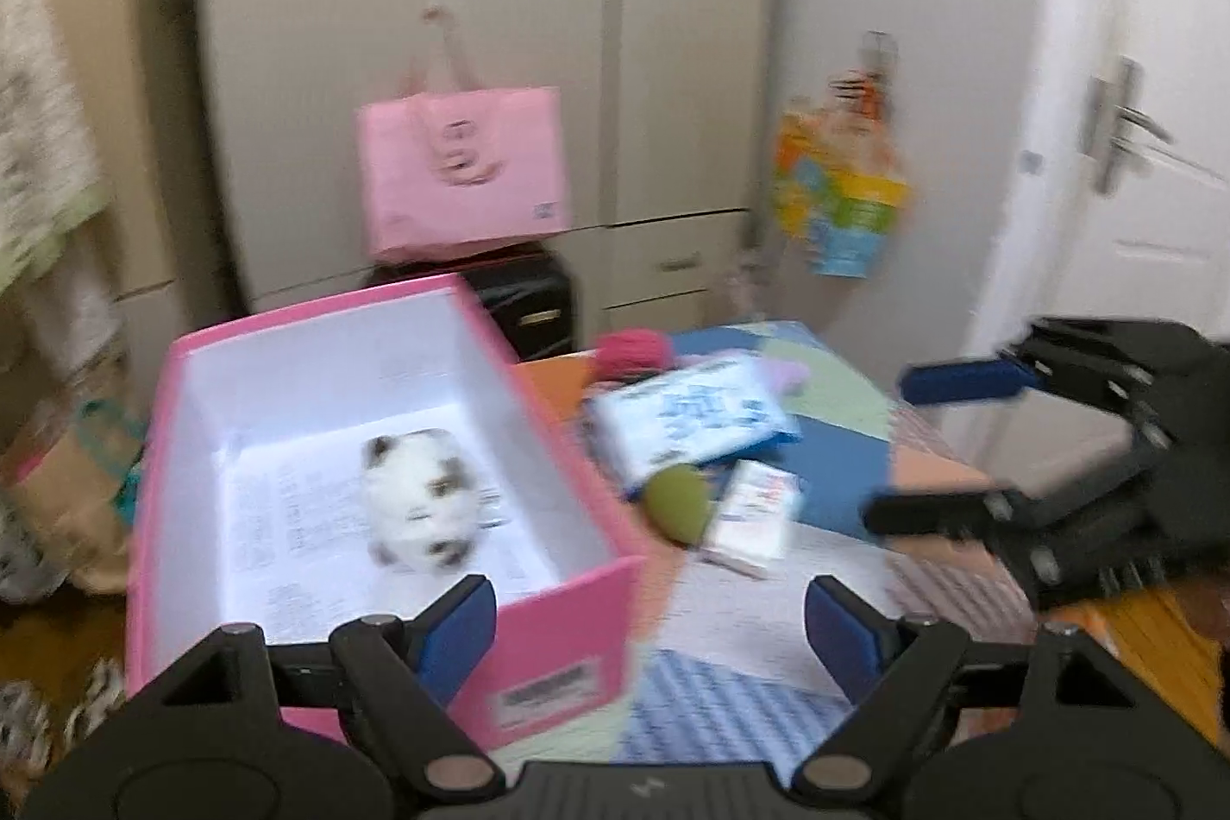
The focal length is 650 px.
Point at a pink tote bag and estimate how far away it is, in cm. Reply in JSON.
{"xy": [461, 173], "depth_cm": 92.4}
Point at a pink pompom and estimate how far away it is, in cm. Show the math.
Location: (629, 353)
Endpoints: (594, 354), (674, 354)
Span in the image = 674 − 594 = 80 px
True span ≈ 5.9 cm
Distance = focal length × true span ÷ span in the image = 650 × 5.9 ÷ 80 = 47.9 cm
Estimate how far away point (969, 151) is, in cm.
79.6
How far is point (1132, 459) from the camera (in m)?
0.155
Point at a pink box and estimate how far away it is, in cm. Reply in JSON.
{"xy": [265, 415], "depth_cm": 40.9}
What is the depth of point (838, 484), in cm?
44.3
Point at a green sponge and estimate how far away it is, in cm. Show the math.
Location: (677, 497)
Endpoints: (663, 534), (693, 467)
Span in the image = √((693 − 663)² + (534 − 467)²) = 73 px
True span ≈ 4.5 cm
Distance = focal length × true span ÷ span in the image = 650 × 4.5 ÷ 73 = 40.1 cm
